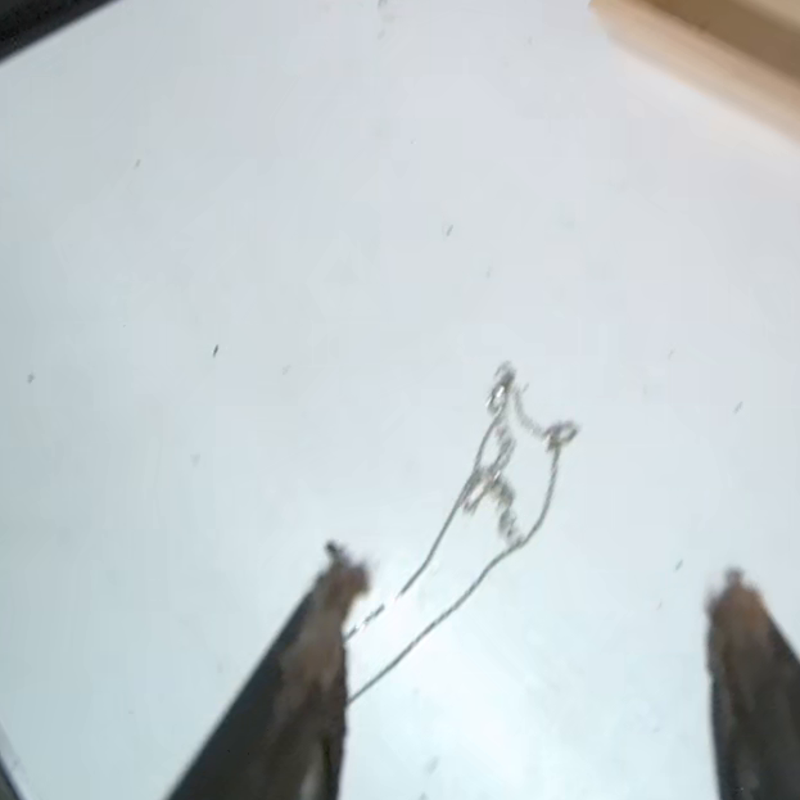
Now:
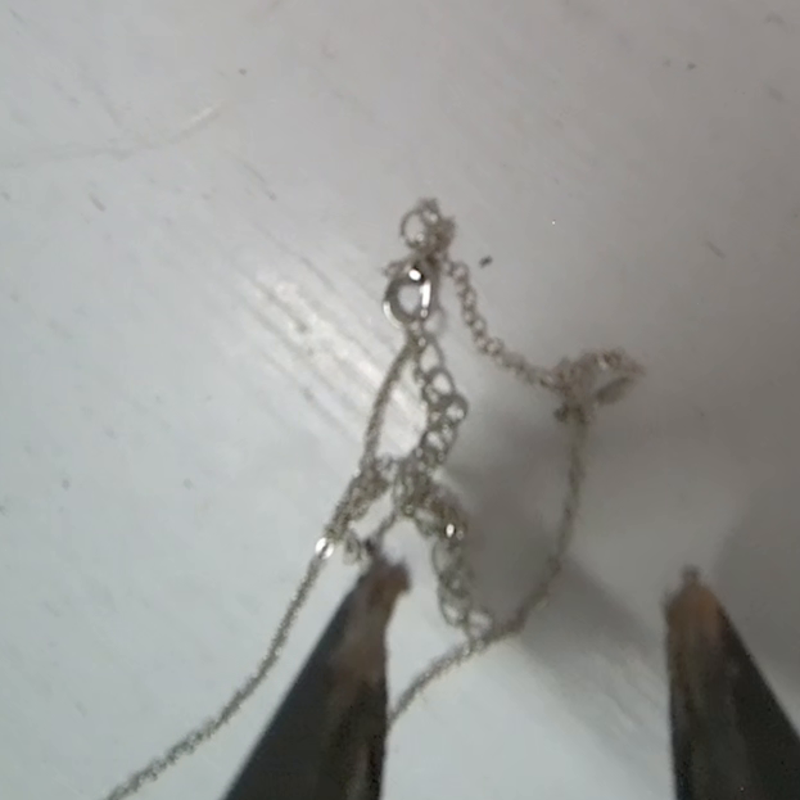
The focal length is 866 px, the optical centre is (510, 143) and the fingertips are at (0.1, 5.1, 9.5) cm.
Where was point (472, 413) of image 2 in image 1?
[516, 448]
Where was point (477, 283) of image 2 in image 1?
[523, 395]
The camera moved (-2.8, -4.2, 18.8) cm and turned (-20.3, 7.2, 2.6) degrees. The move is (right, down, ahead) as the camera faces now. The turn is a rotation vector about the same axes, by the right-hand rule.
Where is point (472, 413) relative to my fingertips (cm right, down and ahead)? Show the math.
Same point in image 1: (516, 448)
Lens distortion: small, but non-square pixels can throw off triangulation
Depth ≈ 10.8 cm
Right of the camera ≈ -0.5 cm
Down from the camera ≈ 3.1 cm
From the fingertips = (right, down, depth) − fingertips = (-0.5, 3.1, 10.8) − (0.1, 5.1, 9.5) = (-0.6, -2.0, 1.3) cm
Would closing now pinch that exact spot? no
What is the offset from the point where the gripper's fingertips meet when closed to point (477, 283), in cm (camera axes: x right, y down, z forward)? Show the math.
Same point in image 1: (523, 395)
Lens distortion: small, but non-square pixels can throw off triangulation
Depth ≈ 10.6 cm
Right of the camera = (x − centre x) × depth / focal length = (477 − 510) × 10.6 / 866 = -0.4 cm
Down from the camera = (y − centre y) × depth / focal length = (283 − 143) × 10.6 / 866 = 1.7 cm
From the fingertips = (right, down, depth) − fingertips = (-0.4, 1.7, 10.6) − (0.1, 5.1, 9.5) = (-0.5, -3.4, 1.1) cm
Would closing now pinch that exact spot? no
